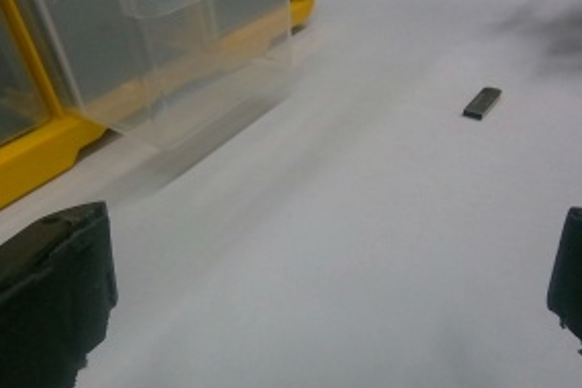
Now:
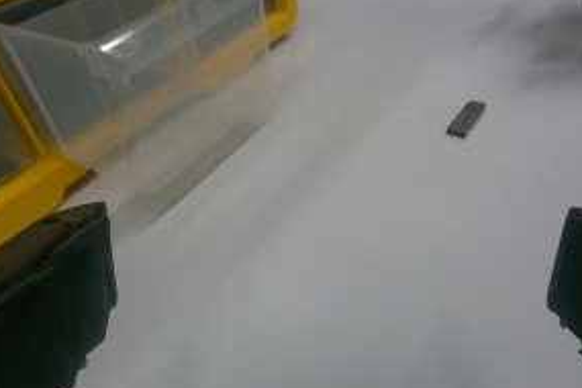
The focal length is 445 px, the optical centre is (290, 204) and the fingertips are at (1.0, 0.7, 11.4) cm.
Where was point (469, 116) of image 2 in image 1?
[485, 100]
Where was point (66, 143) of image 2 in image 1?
[85, 103]
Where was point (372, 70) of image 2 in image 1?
[388, 58]
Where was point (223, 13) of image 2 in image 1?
out of view
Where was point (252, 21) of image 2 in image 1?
[273, 2]
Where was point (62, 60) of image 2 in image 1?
[92, 9]
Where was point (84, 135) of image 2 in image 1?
[106, 96]
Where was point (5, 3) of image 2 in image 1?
out of view
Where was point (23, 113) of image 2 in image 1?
[44, 69]
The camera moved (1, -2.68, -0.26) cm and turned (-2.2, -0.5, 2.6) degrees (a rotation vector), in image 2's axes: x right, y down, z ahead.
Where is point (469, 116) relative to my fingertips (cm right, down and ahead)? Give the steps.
Match in image 1: (485, 100)
Lens distortion: small
Without the rotation = (485, 100) rotated by (2.2, 0.5, -2.6) degrees = (486, 72)
Parallax in y = 72 − 116 = -44 px
Pixels from centre = 72 − 204 = -132 px
Depth = (focal length × move down − pixels from centre × move ahead) / parallax = (445 × (-2.68) − (-132) × (-0.26)) / (-44) = (-1192.6 − 34.32) / (-44) = -1226.92 / (-44) = 27.9 cm
Right of the camera = (x − centre x) × depth / focal length = (469 − 290) × 27.9 / 445 = 11.2 cm
Down from the camera = (y − centre y) × depth / focal length = (116 − 204) × 27.9 / 445 = -5.5 cm
Offset = (right, down, depth) − fingertips = (11.2, -5.5, 27.9) − (1.0, 0.7, 11.4) = (10.2, -6.2, 16.5) cm
Between the fingers? no
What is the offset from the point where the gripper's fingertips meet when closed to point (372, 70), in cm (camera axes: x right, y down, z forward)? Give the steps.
Match in image 1: (388, 58)
Lens distortion: small
Without the rotation = (388, 58) rotated by (2.2, 0.5, -2.6) degrees = (386, 34)
Parallax in y = 34 − 70 = -36 px
Pixels from centre = 34 − 204 = -170 px
Depth = (focal length × move down − pixels from centre × move ahead) / parallax = (445 × (-2.68) − (-170) × (-0.26)) / (-36) = (-1192.6 − 44.2) / (-36) = -1236.8 / (-36) = 34.4 cm
Right of the camera = (x − centre x) × depth / focal length = (372 − 290) × 34.4 / 445 = 6.3 cm
Down from the camera = (y − centre y) × depth / focal length = (70 − 204) × 34.4 / 445 = -10.4 cm
Offset = (right, down, depth) − fingertips = (6.3, -10.4, 34.4) − (1.0, 0.7, 11.4) = (5.3, -11.1, 23.0) cm
Between the fingers? no
